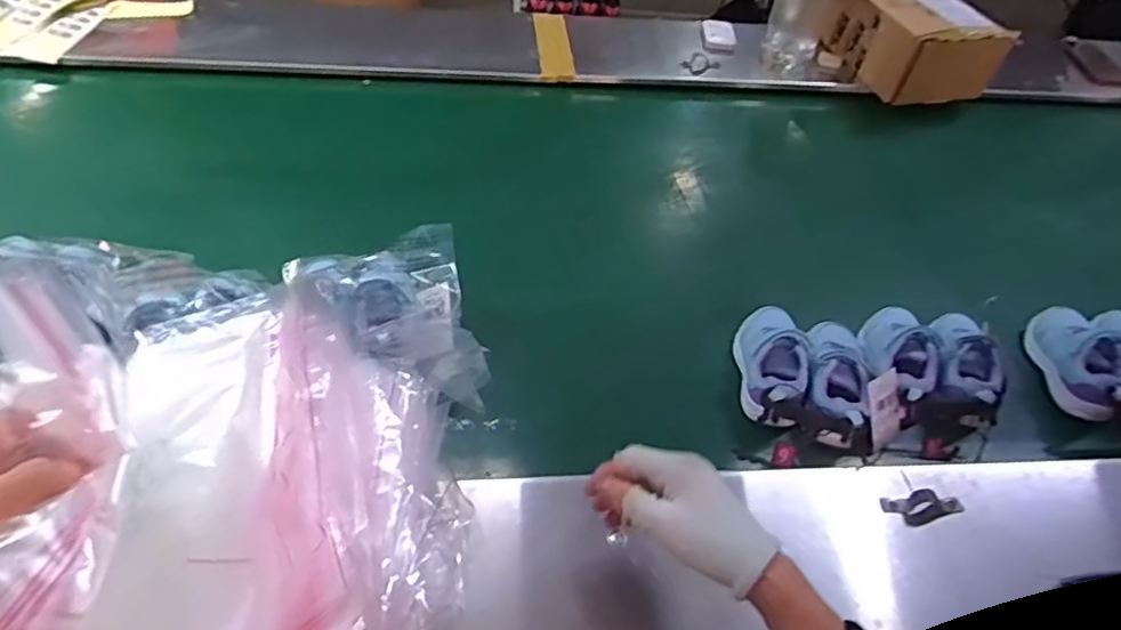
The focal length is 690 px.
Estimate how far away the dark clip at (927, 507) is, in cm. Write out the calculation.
Opposite edges: (880, 500), (964, 510)
Physical span parallel to the image plane ≈ 8.0 cm
Apparent span = √((964 − 880)² + (510 − 500)²) = 85 px
Depth = focal length × physical span / apparent span = 690 × 8.0 / 85 = 64.9 cm
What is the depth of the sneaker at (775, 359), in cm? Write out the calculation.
Opposite edges: (770, 305), (770, 426)
Physical span parallel to the image plane ≈ 13.6 cm
Apparent span = 426 − 305 = 121 px
Depth = focal length × physical span / apparent span = 690 × 13.6 / 121 = 77.6 cm
